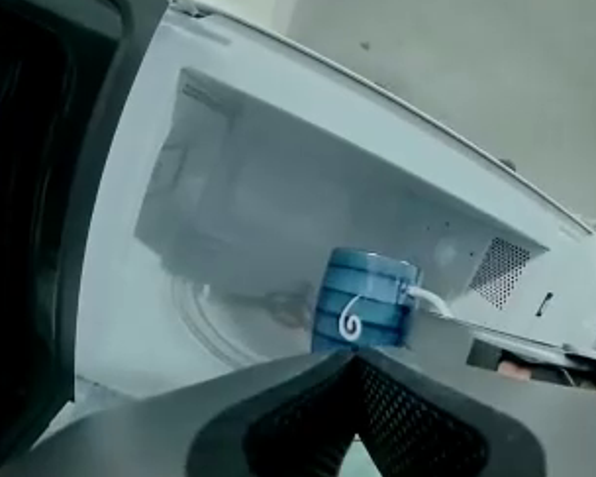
**Question:** In this picture, how far from the camera is the spot at pixel (295, 407)? A rough figure will do.
**Answer:** 8 cm, roughly.

**Question:** By how much does the camera's distance to the spot at pixel (495, 22) exceed its distance to the spot at pixel (489, 191)? A rough figure will do.
**Answer:** Estimated 222 cm.

**Question:** The spot at pixel (153, 42) or the spot at pixel (144, 12), farther from camera?
**Answer:** The spot at pixel (153, 42) is more distant.

**Question:** The spot at pixel (134, 218) vs the spot at pixel (530, 91), which is nearer the lens?
**Answer:** It looks like the spot at pixel (134, 218) is nearer.

**Question:** I need the actual distance from the spot at pixel (495, 22) to the spot at pixel (295, 407), not the on-screen one. A rough figure will do.
**Answer:** About 402 cm, straight-line.

